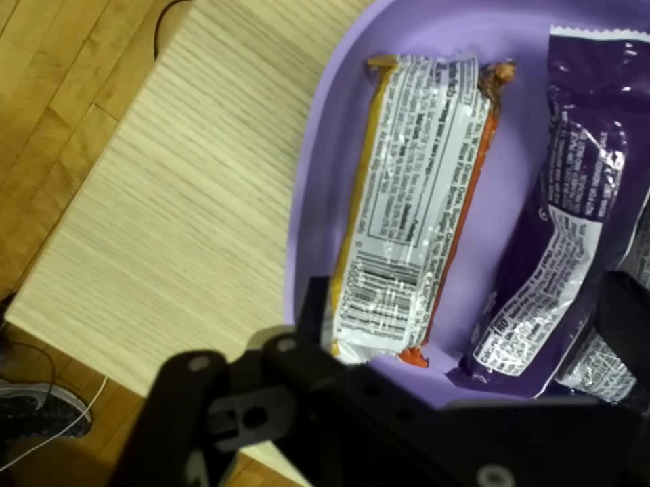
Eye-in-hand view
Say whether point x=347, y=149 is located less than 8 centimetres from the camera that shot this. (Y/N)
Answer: N
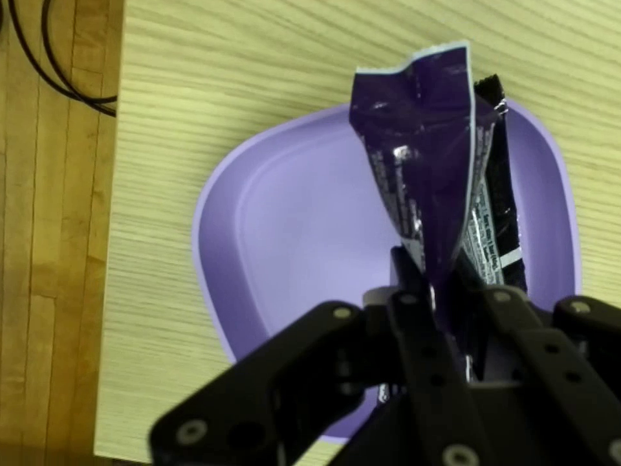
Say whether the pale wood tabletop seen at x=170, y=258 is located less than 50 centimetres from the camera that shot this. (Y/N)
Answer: Y
